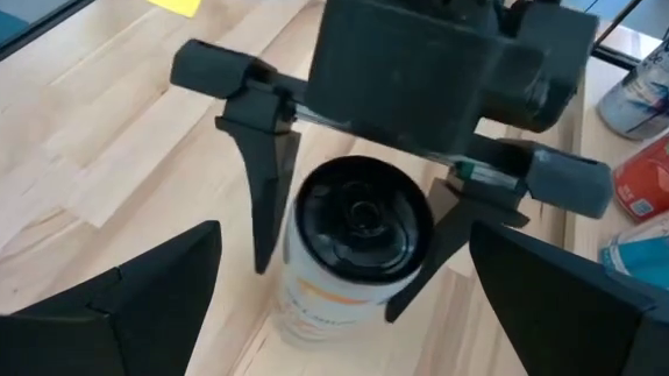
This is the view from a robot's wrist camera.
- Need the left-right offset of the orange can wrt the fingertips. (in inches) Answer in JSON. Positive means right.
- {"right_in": 9.5}
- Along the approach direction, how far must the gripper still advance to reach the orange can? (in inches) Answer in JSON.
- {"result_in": 6.5}
